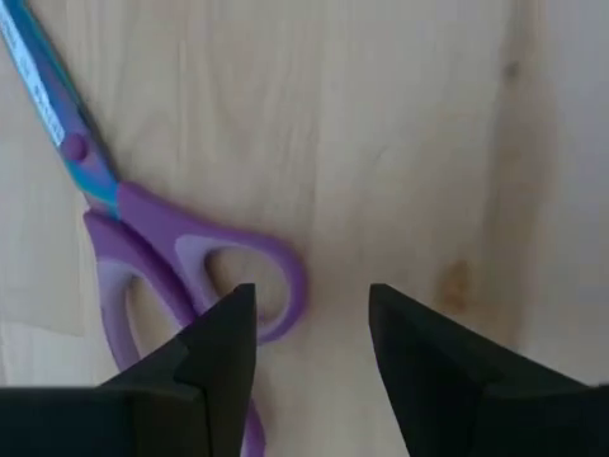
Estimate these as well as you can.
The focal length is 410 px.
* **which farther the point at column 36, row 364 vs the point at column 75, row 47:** the point at column 36, row 364
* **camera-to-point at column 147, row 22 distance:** 13.0 cm
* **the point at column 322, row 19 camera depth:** 11.5 cm
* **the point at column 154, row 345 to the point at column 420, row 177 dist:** 10.8 cm
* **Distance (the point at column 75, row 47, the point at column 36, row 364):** 12.9 cm
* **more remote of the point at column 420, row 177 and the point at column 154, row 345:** the point at column 154, row 345
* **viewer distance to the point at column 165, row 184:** 13.6 cm
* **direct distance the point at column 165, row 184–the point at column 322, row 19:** 7.1 cm
